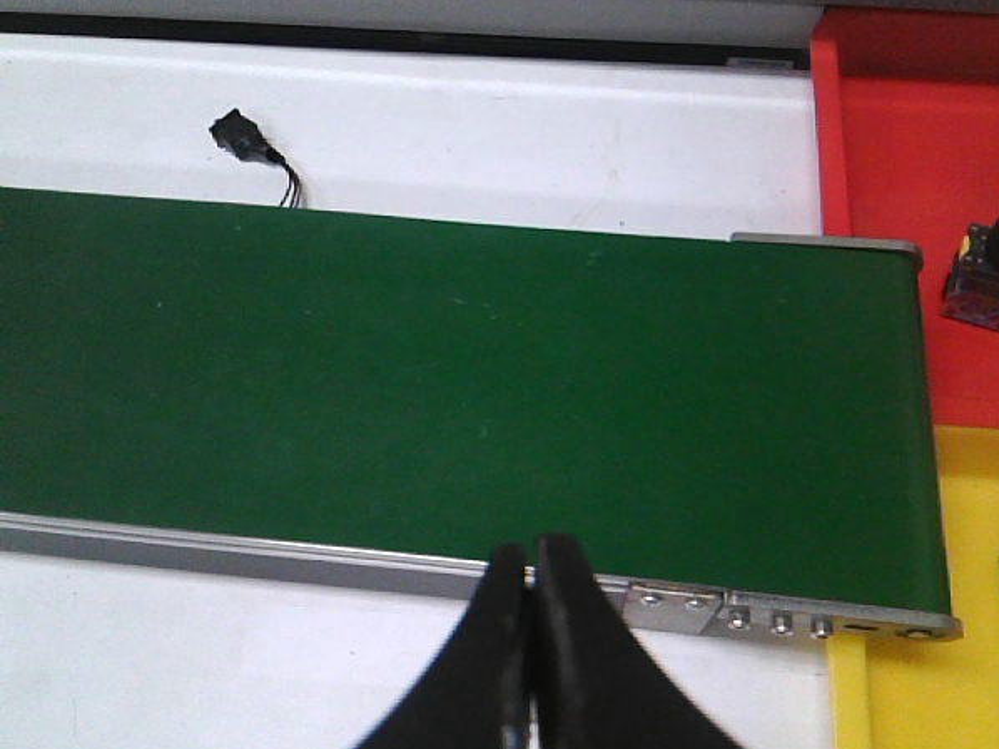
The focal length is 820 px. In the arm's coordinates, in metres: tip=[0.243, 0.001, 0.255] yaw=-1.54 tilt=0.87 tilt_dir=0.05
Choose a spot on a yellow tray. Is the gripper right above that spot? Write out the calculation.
Yellow tray: at (963, 718)
Where the gripper would land: (561, 740)
Offset right in the image ≈ 0.157 m
Offset up in the image ≈ 0.012 m
Image right, in the arm's axes = (cos(yaw), sin(yaw)) = (cos(-1.54), sin(-1.54)) = (0.031, -1.000)
Image up, in the arm's axes = (-sin(yaw), cos(yaw)) = (1.000, 0.031)
Move = offset right × image right + offset up × image up = 0.157 × (0.031, -1.000) + 0.012 × (1.000, 0.031) = (0.017, -0.157) m
Target = tip + move = (0.243, 0.001) + (0.017, -0.157) = (0.260, -0.156) m
Length of the move = √(0.017² + (-0.157)²) = 0.158 m
Lined up (within 0.02 m)? 0.158 ≥ 0.02, so no
